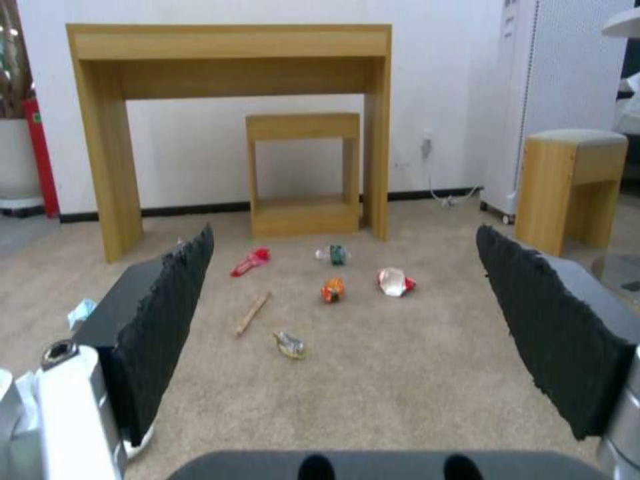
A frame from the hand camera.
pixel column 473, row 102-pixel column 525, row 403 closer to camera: pixel column 525, row 403
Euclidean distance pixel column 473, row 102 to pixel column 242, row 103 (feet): 5.1
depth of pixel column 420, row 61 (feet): 6.8
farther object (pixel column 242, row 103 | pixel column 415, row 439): pixel column 242, row 103
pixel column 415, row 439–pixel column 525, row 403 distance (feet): 1.0
